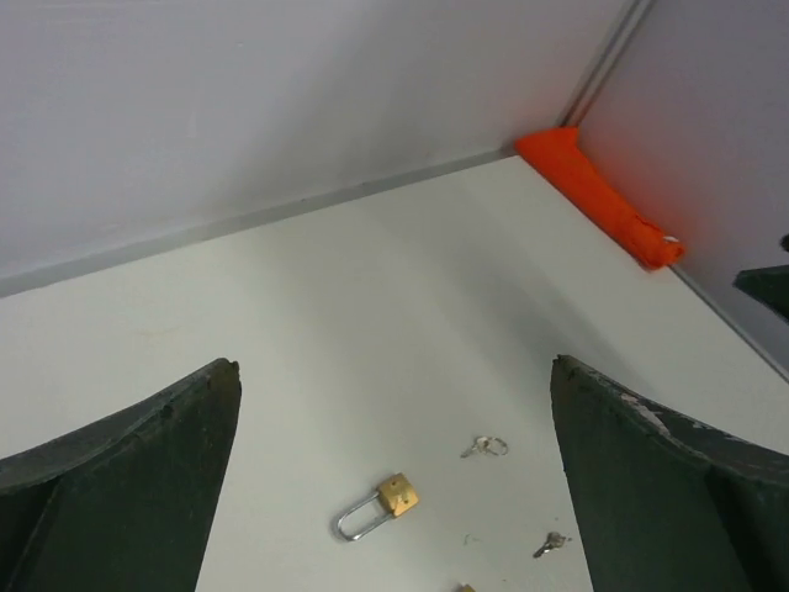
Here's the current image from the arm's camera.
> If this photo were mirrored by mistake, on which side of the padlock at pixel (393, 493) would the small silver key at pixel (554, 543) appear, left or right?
Left.
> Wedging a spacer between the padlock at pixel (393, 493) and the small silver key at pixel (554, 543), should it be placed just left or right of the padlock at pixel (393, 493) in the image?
Right.
